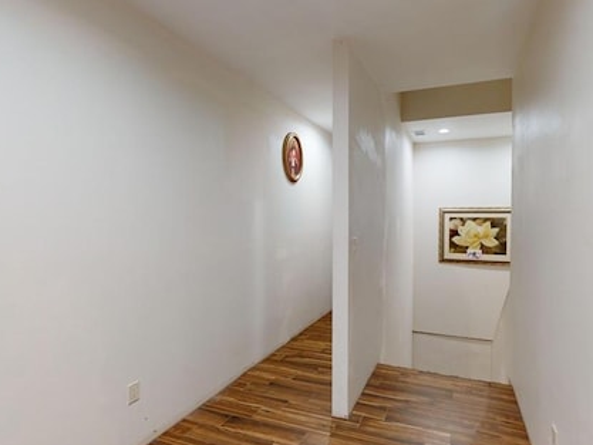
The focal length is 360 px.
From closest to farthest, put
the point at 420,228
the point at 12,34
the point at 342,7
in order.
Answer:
the point at 12,34 → the point at 342,7 → the point at 420,228

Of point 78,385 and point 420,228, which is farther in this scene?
point 420,228

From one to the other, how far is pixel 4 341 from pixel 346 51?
217 cm

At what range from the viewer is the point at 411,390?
247 cm

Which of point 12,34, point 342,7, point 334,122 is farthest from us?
point 334,122

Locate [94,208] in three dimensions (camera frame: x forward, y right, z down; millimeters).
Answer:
(1767, -928, -68)

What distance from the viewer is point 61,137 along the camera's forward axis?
1.64 meters

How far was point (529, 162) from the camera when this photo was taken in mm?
1938

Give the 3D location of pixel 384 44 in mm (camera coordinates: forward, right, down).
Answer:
(2199, 565, -1123)

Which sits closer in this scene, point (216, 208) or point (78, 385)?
point (78, 385)

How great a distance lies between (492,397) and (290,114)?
2953 mm

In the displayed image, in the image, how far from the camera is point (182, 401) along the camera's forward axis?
229 cm

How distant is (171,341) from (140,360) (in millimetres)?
218

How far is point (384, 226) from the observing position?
3.16 m

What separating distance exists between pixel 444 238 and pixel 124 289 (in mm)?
3871

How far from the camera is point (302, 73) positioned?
8.89 feet

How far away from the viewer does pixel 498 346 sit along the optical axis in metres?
4.04

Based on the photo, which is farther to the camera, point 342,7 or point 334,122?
point 334,122

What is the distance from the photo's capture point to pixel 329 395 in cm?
248

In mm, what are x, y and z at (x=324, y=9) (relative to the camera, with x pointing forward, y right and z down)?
(1856, 158, -1118)

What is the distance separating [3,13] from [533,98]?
95.4 inches

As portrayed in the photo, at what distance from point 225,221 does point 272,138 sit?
1.00 m

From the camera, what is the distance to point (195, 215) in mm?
2366
